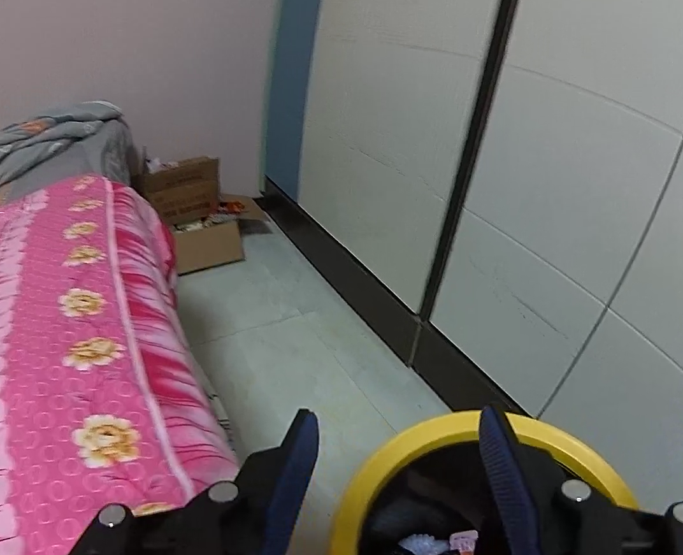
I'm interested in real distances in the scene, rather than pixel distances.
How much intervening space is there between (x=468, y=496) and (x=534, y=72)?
668 mm

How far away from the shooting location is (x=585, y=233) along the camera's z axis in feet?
1.82

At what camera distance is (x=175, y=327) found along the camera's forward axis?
430mm

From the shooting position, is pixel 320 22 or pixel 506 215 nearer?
pixel 506 215

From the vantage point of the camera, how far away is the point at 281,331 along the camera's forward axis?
118.4cm

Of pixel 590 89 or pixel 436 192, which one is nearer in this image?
pixel 590 89

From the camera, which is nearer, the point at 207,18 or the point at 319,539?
the point at 319,539

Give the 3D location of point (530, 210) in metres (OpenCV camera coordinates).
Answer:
(0.336, -0.128, 0.643)

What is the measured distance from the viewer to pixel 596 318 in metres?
0.56

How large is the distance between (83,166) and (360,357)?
922 millimetres

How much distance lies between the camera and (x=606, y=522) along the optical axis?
5.1 centimetres

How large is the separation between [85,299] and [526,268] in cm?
69.8

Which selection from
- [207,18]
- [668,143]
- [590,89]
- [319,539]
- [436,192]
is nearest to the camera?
[668,143]

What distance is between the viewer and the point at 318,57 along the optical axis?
3.770 ft

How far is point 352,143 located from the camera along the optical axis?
1.09 meters

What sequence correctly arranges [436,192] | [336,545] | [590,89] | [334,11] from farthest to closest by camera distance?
1. [334,11]
2. [436,192]
3. [590,89]
4. [336,545]

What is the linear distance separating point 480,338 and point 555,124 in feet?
1.59

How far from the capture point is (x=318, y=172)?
130.1 cm

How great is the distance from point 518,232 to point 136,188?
1.28 meters

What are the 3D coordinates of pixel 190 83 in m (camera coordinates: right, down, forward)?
(-0.629, -0.790, 1.366)

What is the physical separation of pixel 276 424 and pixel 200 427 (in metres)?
0.66

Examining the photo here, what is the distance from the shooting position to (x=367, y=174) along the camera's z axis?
105.6 cm

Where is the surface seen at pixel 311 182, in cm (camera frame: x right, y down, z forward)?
(-11.2, -33.7, 136.6)
